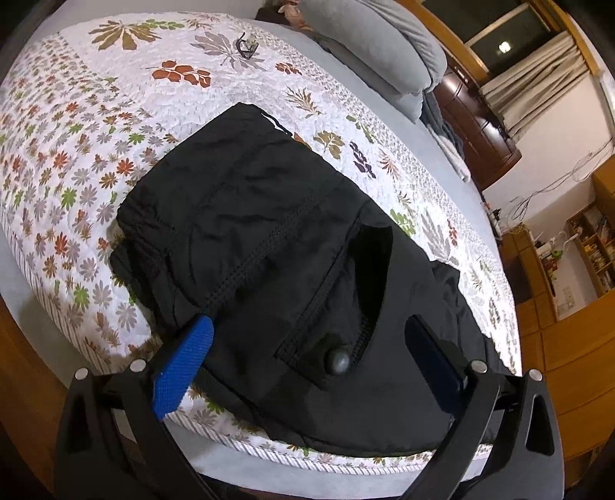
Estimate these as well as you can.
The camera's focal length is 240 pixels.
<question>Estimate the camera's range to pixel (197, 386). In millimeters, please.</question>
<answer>About 111mm</answer>
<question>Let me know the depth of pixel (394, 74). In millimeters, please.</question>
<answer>About 762mm</answer>
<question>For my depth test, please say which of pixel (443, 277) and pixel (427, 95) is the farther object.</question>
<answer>Pixel (427, 95)</answer>
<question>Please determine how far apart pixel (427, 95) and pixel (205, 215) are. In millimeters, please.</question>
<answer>About 1561mm</answer>
